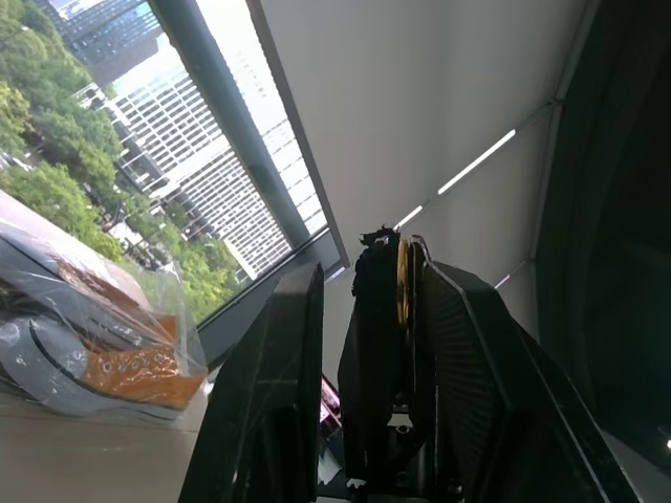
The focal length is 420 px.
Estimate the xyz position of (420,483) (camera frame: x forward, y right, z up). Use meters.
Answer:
(0.102, 0.021, -0.057)

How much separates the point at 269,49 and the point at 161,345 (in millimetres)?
901

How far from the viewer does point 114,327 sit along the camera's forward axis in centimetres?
40.1

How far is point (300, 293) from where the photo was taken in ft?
0.259

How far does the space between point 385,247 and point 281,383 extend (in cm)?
5.0

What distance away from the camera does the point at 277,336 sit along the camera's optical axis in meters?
0.070

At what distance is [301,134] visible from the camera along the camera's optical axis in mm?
1321

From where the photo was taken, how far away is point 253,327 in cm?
7.6

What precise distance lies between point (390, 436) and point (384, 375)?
1.6cm

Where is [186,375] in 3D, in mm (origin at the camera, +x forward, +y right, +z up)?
(472, -171, -141)

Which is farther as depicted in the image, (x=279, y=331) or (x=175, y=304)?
(x=175, y=304)

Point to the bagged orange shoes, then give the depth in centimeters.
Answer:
(94, 362), 36.3 centimeters

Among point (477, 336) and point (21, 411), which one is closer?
point (477, 336)

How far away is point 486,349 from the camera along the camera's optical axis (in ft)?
0.218

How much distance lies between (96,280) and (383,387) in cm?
39.3

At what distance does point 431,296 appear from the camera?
9.5 centimetres

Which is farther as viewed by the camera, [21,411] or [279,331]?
[21,411]

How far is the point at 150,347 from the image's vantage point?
43.4cm
